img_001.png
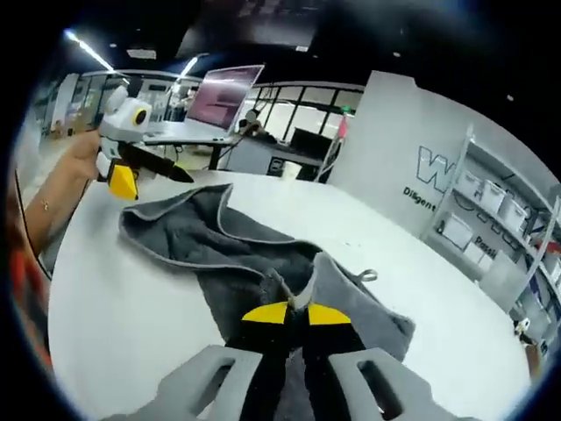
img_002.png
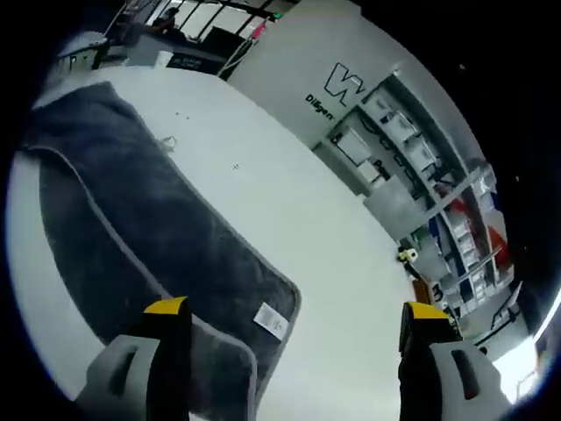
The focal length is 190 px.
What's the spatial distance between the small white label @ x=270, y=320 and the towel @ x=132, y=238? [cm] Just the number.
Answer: 19.9
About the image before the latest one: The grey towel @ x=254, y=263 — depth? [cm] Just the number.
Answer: 26.3
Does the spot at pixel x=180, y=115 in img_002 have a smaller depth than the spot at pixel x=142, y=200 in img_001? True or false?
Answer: false
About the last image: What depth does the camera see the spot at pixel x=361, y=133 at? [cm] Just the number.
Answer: 218.7
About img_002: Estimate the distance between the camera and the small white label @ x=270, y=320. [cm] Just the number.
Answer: 21.4
